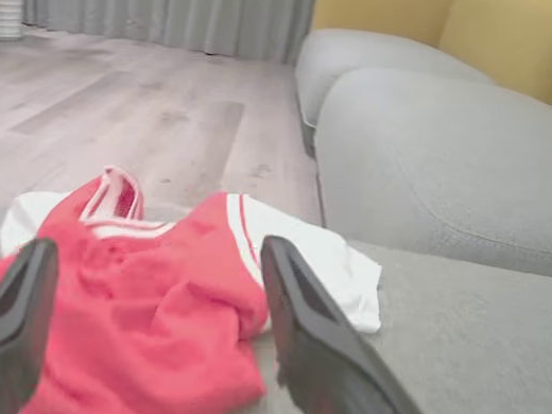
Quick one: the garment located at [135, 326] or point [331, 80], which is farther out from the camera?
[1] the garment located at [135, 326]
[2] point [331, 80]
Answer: 2
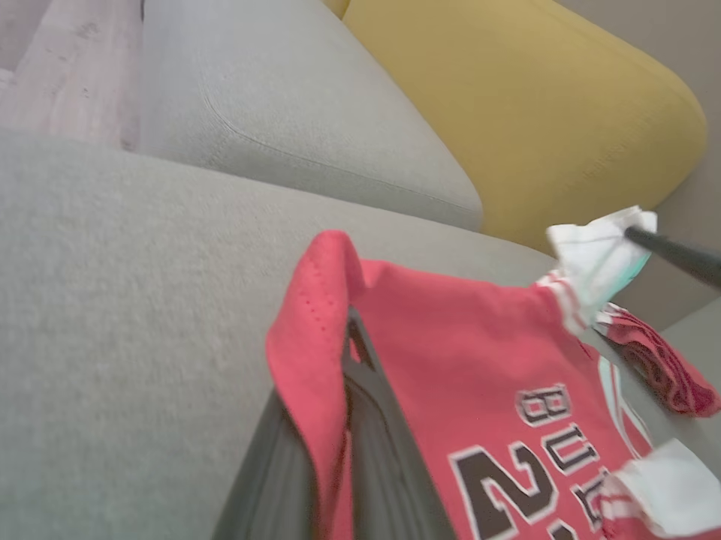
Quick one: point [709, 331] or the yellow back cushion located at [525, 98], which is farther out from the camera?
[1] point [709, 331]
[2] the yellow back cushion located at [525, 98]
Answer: 1
